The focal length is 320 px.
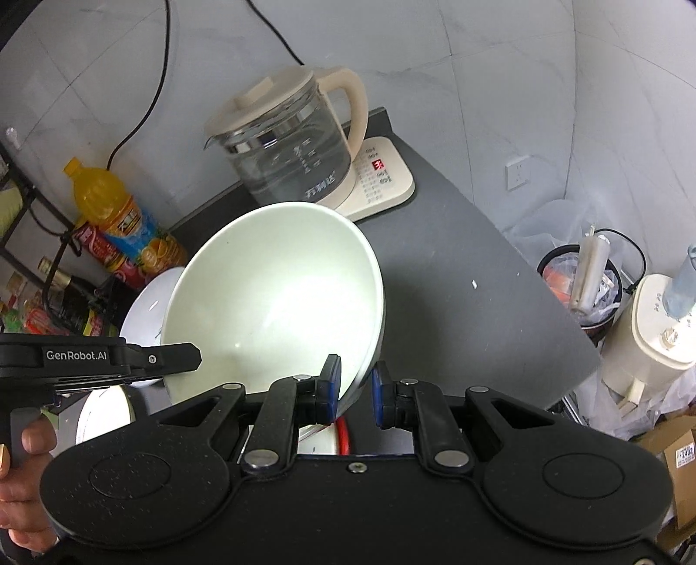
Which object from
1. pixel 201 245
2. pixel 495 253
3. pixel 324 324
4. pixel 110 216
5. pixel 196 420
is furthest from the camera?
pixel 201 245

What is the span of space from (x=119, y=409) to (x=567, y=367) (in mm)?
587

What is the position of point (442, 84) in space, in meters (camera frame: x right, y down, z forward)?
(0.157, -0.375, 0.487)

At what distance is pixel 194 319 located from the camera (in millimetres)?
185

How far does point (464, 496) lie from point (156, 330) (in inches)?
20.41

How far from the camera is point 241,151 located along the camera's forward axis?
32.1 centimetres

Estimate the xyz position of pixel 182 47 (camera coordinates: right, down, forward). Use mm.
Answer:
(-243, -339, 306)

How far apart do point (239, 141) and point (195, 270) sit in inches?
7.66

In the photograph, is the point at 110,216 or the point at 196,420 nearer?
the point at 196,420

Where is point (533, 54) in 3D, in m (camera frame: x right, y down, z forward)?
(0.376, -0.498, 0.471)

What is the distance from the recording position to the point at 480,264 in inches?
12.88

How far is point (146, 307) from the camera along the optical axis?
45.2 cm

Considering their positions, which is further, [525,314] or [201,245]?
[201,245]

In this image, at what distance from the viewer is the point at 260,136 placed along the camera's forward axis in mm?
305

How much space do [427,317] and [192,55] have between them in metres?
0.469

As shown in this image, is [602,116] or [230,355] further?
[602,116]

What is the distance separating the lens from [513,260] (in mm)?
316

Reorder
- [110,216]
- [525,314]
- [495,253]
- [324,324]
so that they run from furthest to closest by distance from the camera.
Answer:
[110,216], [495,253], [525,314], [324,324]

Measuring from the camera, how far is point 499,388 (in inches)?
10.06

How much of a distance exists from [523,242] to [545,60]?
1.547 ft

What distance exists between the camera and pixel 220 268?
0.625 feet

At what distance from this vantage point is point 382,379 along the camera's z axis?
0.348 feet

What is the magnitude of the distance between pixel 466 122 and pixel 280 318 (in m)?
0.577
